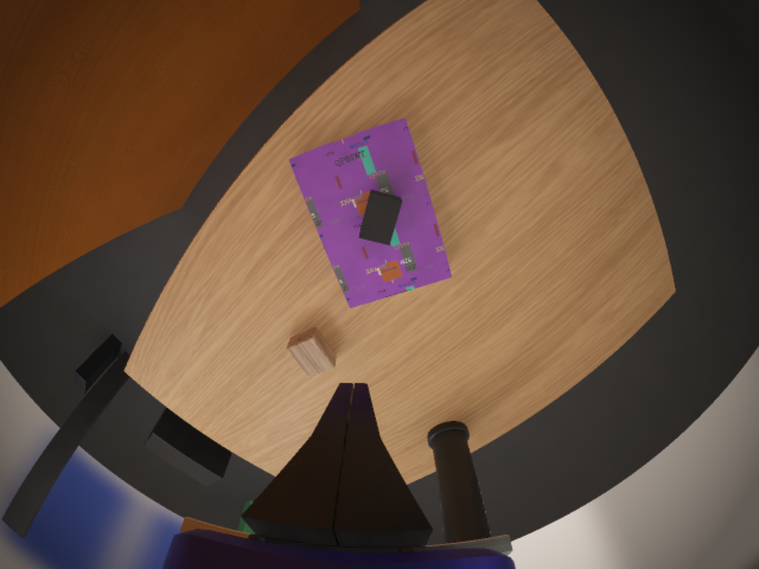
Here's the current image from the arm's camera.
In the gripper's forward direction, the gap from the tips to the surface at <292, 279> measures 12 in.
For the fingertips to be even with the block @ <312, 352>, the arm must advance 11 in.
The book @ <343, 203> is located 11 in from the end effector's fingertips.
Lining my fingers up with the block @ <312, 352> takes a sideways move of 4 in to the left.
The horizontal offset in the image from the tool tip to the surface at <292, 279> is 5 in to the left.
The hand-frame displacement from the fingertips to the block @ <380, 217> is 0 in to the right, 1 in up and 10 in forward.
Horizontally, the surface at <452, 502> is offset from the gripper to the right.
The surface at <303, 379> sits 21 in from the camera.
